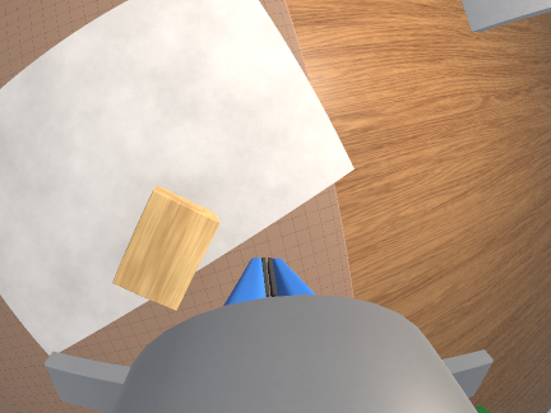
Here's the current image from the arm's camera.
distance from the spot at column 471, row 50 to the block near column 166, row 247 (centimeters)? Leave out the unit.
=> 157.5
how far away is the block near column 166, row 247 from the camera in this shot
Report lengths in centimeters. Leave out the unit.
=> 23.6
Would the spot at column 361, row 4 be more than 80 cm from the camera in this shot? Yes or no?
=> Yes
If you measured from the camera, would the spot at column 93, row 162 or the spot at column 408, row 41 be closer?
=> spot at column 93, row 162
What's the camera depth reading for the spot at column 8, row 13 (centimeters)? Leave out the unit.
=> 19.0
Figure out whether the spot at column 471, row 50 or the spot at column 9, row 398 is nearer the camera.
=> spot at column 9, row 398
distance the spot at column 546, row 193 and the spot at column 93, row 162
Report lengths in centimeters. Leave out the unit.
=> 231.0
